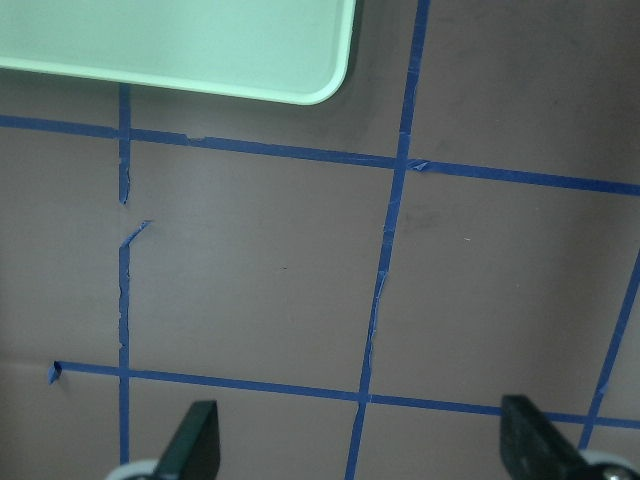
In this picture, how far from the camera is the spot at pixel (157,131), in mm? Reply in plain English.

The spot at pixel (157,131) lies at roughly 406 mm from the camera.

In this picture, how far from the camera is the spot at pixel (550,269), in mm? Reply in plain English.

The spot at pixel (550,269) lies at roughly 436 mm from the camera.

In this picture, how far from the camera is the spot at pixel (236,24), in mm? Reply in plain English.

The spot at pixel (236,24) lies at roughly 379 mm from the camera.

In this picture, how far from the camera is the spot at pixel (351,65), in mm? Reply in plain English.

The spot at pixel (351,65) lies at roughly 388 mm from the camera.

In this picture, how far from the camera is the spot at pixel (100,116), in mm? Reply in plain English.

The spot at pixel (100,116) lies at roughly 403 mm from the camera.

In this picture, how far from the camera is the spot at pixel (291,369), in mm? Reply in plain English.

The spot at pixel (291,369) lies at roughly 470 mm from the camera.

